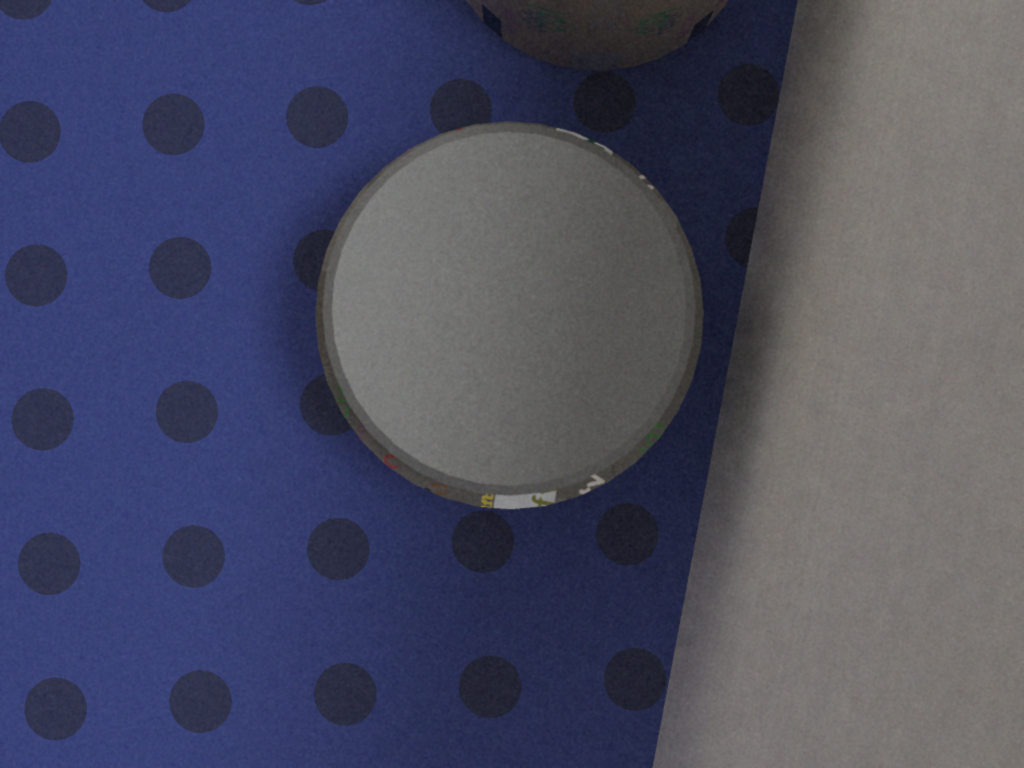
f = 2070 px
Input: What's the distance from my viewpoint to the point at (639,361), in inches? Digits only.
Output: 15.9
Input: Looking at this photo, what's the depth of the jar at (509,315), in inches? Digits only.
Output: 15.9
Input: How far is it from the point at (639,361) over to the jar at (509,315), in inches? Digits only.
Output: 1.1
Input: How far does the camera sit from the point at (475,205), in inches? Digits only.
Output: 15.9
Input: Between the point at (442,115) and the point at (434,383), what's closest to the camera?
Output: point at (434,383)
